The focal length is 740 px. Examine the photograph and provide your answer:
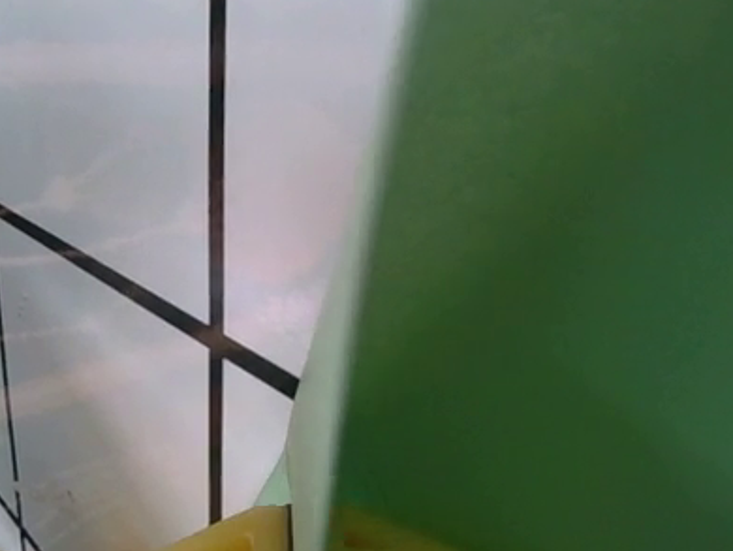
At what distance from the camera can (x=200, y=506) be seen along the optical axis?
13.0 centimetres

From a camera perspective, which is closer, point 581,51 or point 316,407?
point 581,51

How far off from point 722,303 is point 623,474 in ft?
0.06

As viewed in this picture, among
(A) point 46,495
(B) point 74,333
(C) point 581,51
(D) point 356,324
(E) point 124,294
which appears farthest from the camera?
(A) point 46,495

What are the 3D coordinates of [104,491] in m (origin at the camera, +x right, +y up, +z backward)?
(-0.059, -0.048, -0.160)

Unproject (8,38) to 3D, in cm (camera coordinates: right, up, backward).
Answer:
(-7.6, 5.1, -15.0)

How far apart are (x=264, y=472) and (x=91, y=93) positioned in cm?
7.3

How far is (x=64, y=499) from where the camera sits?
0.18 metres

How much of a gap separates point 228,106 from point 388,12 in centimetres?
3.1

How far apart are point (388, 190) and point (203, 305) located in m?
0.05

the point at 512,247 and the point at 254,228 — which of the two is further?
the point at 254,228

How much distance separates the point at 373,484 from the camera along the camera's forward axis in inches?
3.57

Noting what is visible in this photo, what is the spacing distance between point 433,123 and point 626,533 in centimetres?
4.4

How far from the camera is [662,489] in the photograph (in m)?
0.07

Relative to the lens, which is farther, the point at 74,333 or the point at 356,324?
the point at 74,333

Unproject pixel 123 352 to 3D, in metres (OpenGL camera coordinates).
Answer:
(-0.047, -0.015, -0.140)

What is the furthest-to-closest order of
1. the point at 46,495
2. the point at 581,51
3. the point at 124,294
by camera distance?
the point at 46,495
the point at 124,294
the point at 581,51

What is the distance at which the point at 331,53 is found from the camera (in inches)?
3.38

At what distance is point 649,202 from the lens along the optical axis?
0.213 ft

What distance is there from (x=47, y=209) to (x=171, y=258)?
0.162ft

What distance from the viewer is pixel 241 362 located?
0.11 metres

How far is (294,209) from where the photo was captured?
96 mm

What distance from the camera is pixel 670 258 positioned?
0.214 ft
